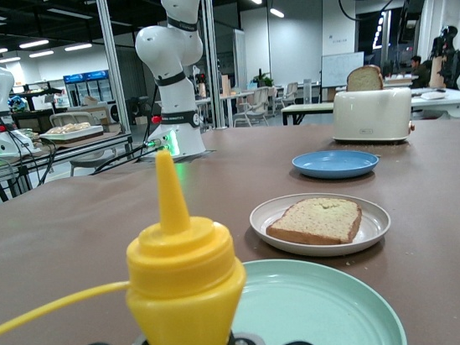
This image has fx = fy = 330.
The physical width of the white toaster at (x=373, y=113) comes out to fifteen centimetres.
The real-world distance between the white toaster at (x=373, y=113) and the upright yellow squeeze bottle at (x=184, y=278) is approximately one hundred seven centimetres.
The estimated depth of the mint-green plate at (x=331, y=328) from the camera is twenty-nine centimetres.
